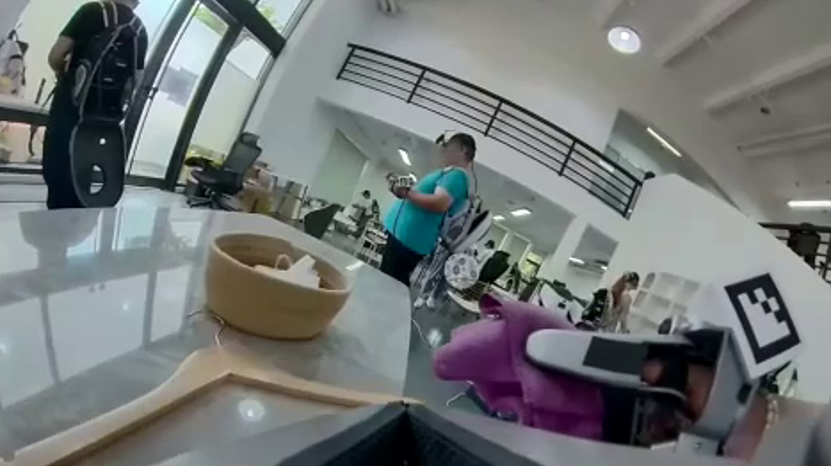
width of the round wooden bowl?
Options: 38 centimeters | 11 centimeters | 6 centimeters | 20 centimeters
20 centimeters
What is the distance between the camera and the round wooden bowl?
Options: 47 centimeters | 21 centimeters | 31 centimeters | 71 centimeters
31 centimeters
